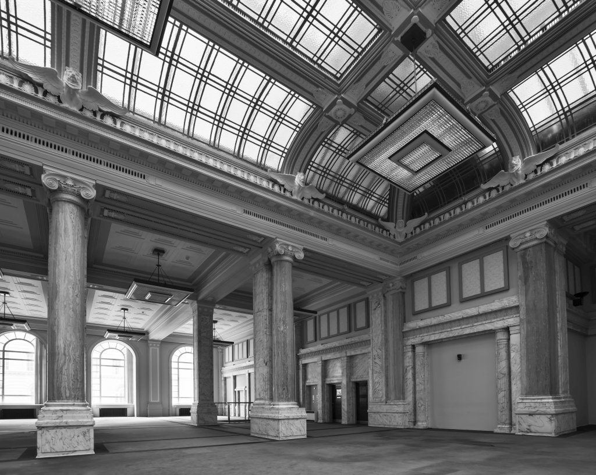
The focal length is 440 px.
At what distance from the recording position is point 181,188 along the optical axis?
11.6 meters

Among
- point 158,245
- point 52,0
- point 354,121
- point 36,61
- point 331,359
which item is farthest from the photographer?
point 331,359

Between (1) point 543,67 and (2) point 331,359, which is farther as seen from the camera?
(2) point 331,359

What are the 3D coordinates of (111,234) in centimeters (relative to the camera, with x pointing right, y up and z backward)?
(-629, 12, -1488)

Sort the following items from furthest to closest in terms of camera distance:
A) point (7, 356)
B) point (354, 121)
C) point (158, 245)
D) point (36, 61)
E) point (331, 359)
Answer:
point (7, 356)
point (331, 359)
point (158, 245)
point (354, 121)
point (36, 61)

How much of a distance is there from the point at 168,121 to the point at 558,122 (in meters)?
10.9

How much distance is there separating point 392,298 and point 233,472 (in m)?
11.1

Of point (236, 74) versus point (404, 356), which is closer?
point (236, 74)

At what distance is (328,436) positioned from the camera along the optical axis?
12625mm

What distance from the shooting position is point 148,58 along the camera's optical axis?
10836 mm

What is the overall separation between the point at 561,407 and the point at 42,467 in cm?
1155

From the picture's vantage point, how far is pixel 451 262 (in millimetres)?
15211

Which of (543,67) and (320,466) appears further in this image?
(543,67)

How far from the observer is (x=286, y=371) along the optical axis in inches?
494

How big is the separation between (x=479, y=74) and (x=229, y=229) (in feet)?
26.1

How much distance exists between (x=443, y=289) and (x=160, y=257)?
1045 centimetres

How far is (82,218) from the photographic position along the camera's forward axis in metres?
9.92

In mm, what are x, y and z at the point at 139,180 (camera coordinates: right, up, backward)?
(-3940, 1417, -10953)

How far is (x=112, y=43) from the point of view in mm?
10336

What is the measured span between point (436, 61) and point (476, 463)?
29.3 feet

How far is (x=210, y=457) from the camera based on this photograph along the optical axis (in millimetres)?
8469

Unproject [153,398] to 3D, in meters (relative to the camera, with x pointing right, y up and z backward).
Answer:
(-10.51, -11.71, -32.03)

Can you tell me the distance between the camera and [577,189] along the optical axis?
11.5 metres
